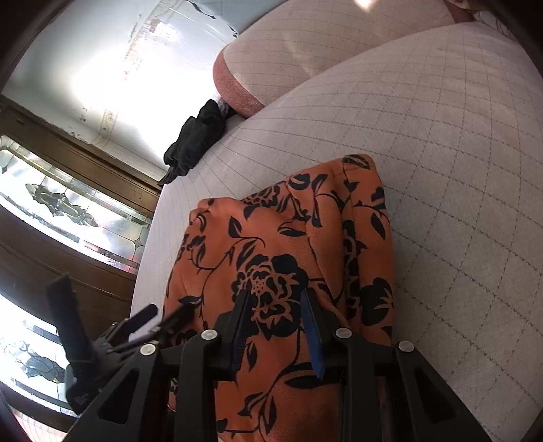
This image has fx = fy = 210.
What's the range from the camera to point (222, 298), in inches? 6.5 inches.
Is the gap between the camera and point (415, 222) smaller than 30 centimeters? Yes.
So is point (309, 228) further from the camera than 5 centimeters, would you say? Yes.
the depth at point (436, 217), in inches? 5.0 inches.
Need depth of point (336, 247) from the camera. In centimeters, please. 11.6 centimeters.
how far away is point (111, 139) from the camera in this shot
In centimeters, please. 80.5 centimeters.
